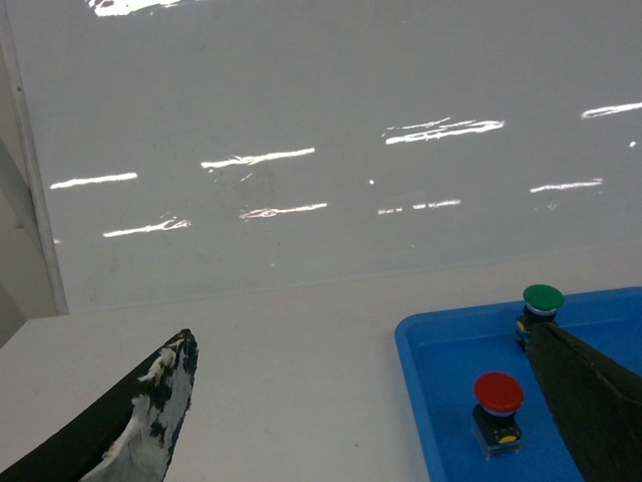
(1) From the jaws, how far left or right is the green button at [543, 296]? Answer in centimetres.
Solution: Should be 21.3 cm right.
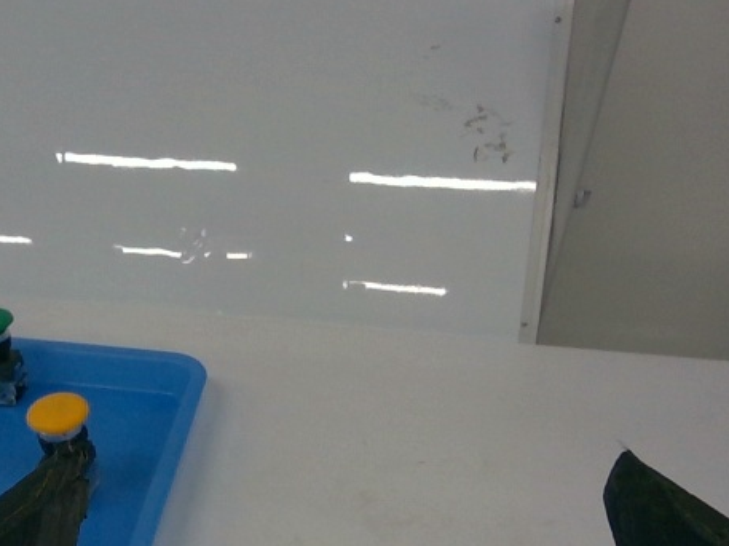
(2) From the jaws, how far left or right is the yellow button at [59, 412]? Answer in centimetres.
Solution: Should be 15.7 cm left.
